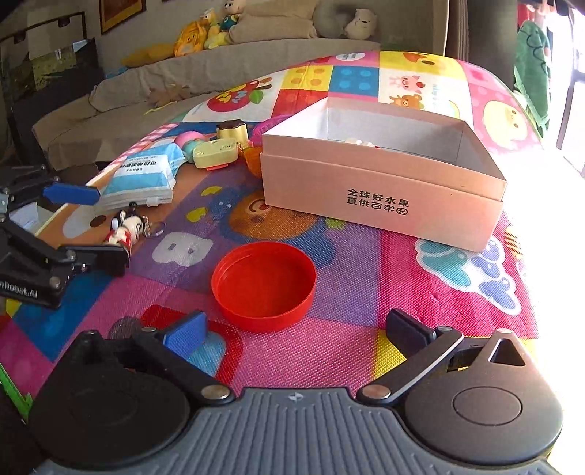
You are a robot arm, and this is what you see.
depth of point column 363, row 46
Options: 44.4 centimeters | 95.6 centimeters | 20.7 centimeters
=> 95.6 centimeters
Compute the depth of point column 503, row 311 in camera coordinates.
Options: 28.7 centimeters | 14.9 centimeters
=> 14.9 centimeters
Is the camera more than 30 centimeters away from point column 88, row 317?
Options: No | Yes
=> No
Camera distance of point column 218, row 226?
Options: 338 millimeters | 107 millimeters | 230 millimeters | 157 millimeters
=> 230 millimeters
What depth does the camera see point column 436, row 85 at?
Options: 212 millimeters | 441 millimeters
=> 441 millimeters
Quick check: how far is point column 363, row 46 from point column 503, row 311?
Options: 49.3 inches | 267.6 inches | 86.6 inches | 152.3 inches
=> 49.3 inches
